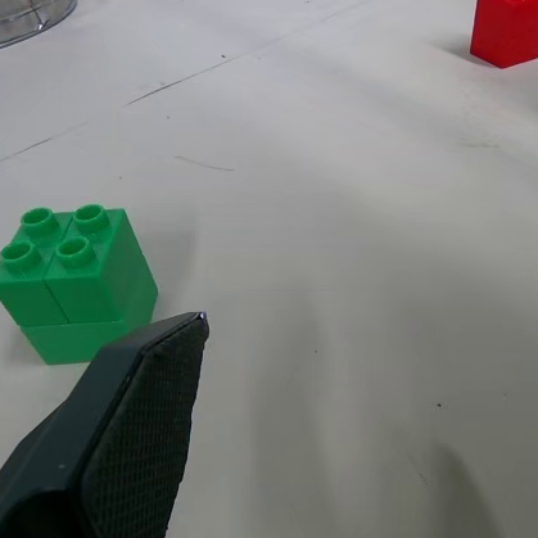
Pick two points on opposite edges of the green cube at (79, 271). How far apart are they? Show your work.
True size ~ 4.2 cm
Opposite edges: (10, 317), (135, 236)
Size in the image = sqrt((135 - 10)**2 + (317 - 236)**2) = 149 px
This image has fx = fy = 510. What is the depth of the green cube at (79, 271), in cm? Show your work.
Depth = focal length * true size / size in the image = 510 * 4.2 / 149 = 14.4 cm
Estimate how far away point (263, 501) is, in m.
0.12
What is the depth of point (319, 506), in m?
0.12
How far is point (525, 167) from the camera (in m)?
0.22
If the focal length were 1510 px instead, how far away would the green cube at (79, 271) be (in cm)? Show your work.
Depth = focal length * true size / size in the image = 1510 * 4.2 / 149 = 42.6 cm
